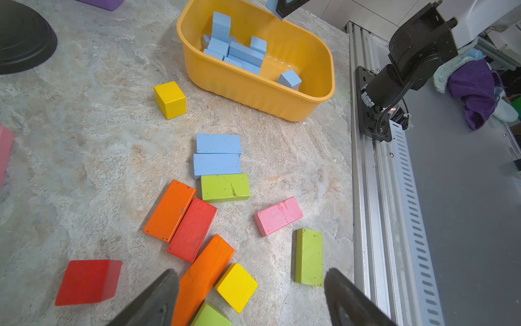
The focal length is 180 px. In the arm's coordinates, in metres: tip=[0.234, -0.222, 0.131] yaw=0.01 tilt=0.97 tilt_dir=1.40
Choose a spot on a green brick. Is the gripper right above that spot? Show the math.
Green brick: at (224, 188)
Where the gripper would land: (228, 271)
Gap right in the picture ≈ -0.009 m
Gap up in the picture ≈ 0.082 m
Picture right, in the arm's axes = (cos(yaw), sin(yaw)) = (cos(0.01), sin(0.01)) = (1.000, 0.010)
Picture up, in the arm's axes = (-sin(yaw), cos(yaw)) = (-0.010, 1.000)
Move = gap right × picture right + gap up × picture up = -0.009 × (1.000, 0.010) + 0.082 × (-0.010, 1.000) = (-0.010, 0.082) m
Goal = tip + move = (0.234, -0.222) + (-0.010, 0.082) = (0.224, -0.140) m
Distance to move = √((-0.010)² + 0.082²) = 0.083 m
Lined up (within 0.02 m)? 0.083 ≥ 0.02, so no
